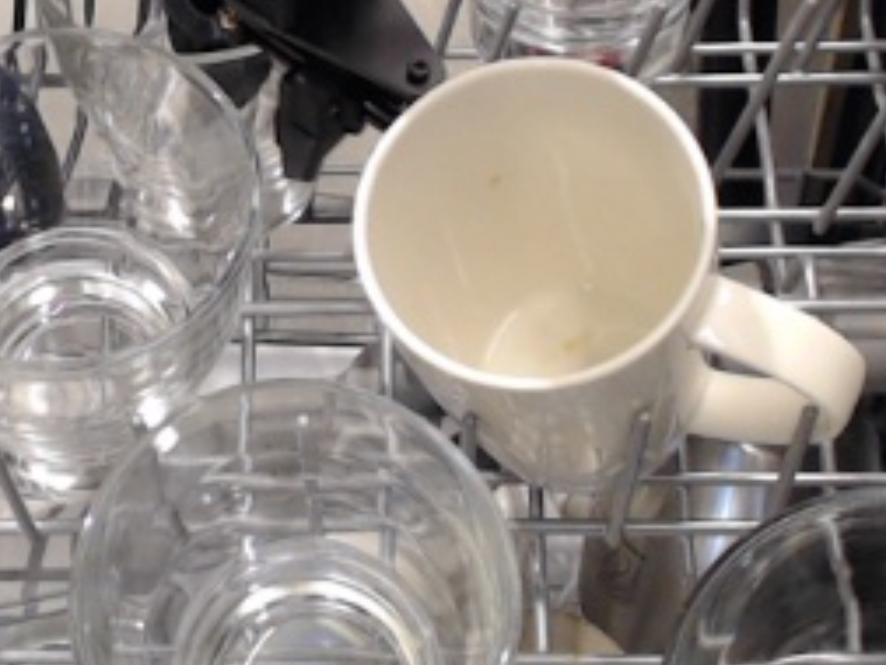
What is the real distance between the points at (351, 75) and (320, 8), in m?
0.02
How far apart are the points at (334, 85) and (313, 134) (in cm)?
2.5
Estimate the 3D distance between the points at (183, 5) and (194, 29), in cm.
0.9
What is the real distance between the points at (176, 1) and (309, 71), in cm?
4.7
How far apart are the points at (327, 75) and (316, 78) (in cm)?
0.3
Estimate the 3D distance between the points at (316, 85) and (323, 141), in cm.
2.6
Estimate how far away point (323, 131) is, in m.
0.56
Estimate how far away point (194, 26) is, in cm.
58.0
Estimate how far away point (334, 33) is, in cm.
54.1
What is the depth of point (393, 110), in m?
0.55
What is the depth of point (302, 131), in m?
0.57
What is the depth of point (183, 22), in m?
0.58
